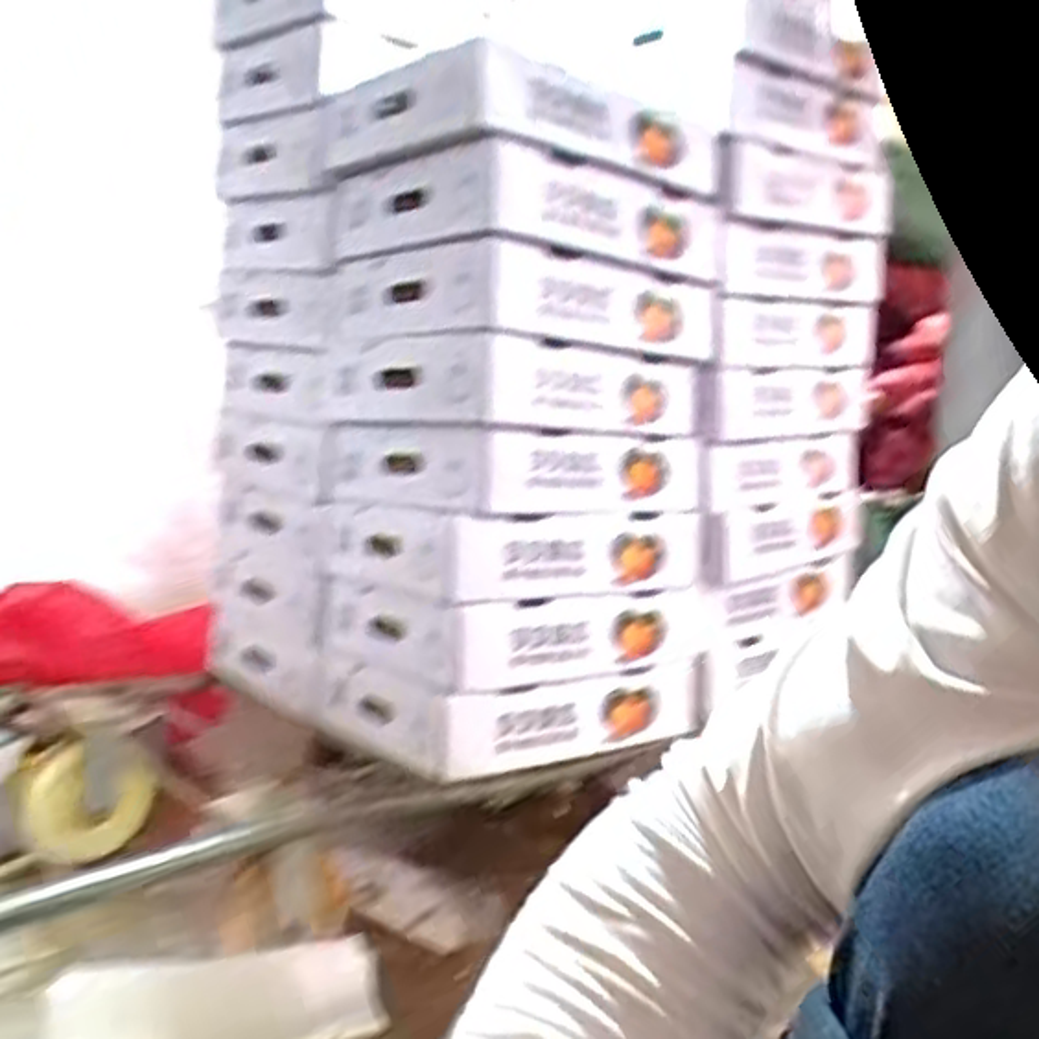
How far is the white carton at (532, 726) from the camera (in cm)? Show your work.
Opposite edges: (321, 716), (695, 719)
Actual size ~ 42.4 cm
Size in pixels = sqrt((695 - 321)**2 + (719 - 716)**2) = 374 px
Focal length ~ 1050 px
Distance from the camera = focal length * actual size / size in pixels = 1050 * 42.4 / 374 = 119.0 cm
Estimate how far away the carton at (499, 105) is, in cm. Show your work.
Opposite edges: (331, 113), (714, 138)
Actual size ~ 41.3 cm
Size in pixels = sqrt((714 - 331)**2 + (138 - 113)**2) = 384 px
Distance from the camera = focal length * actual size / size in pixels = 1050 * 41.3 / 384 = 112.9 cm
